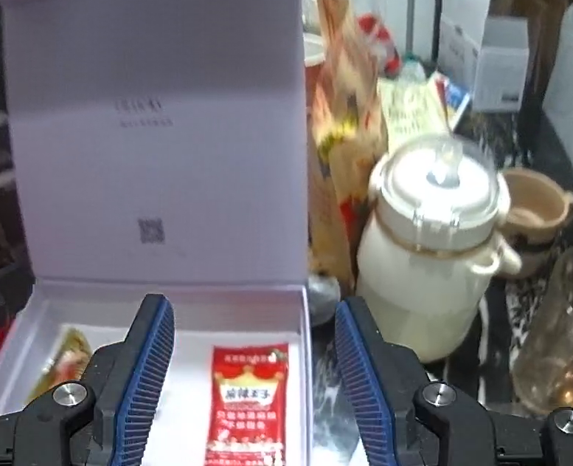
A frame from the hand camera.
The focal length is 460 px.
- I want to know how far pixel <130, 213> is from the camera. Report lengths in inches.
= 12.3
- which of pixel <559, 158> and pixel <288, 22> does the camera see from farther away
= pixel <559, 158>
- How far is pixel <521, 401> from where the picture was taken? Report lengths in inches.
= 11.9
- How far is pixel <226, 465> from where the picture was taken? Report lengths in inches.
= 10.7
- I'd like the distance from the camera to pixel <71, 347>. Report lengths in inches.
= 11.4
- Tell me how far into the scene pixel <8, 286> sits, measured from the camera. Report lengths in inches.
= 5.5
